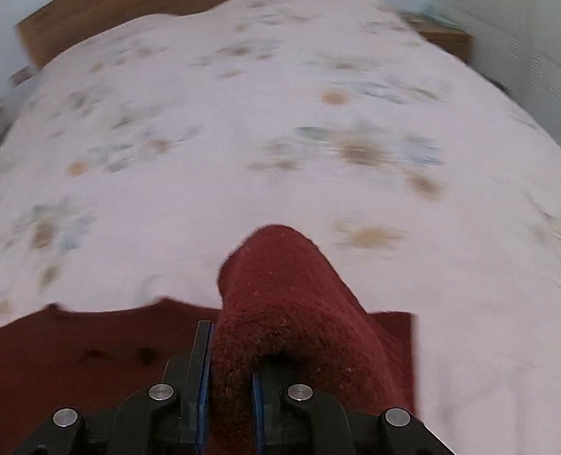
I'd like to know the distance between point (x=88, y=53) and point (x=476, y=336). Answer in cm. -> 154cm
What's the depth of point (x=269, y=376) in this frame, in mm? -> 80mm
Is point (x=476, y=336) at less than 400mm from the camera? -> yes
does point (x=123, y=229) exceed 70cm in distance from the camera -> no
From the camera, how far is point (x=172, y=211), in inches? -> 17in
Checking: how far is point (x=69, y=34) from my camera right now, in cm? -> 117cm
